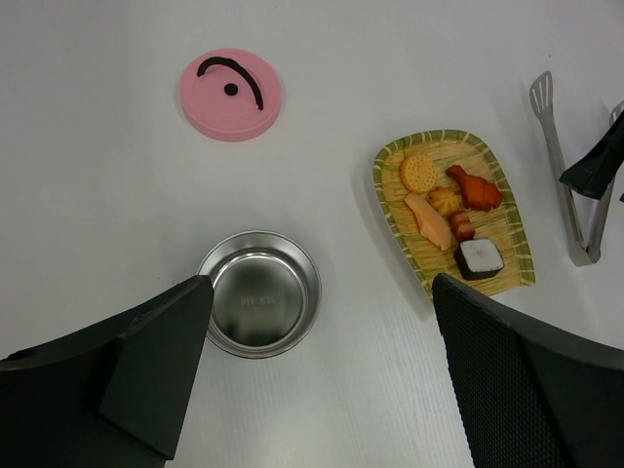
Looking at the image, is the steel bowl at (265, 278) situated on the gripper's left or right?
Left.
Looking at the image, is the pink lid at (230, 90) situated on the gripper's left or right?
Left.
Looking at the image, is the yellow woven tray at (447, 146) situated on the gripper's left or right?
Right.
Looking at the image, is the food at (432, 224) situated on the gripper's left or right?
Right.
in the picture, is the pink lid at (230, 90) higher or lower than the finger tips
Higher.
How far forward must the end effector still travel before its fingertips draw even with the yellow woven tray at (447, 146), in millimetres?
310 millimetres.
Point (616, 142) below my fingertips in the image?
No.
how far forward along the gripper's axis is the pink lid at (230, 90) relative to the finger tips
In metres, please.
0.346 metres.
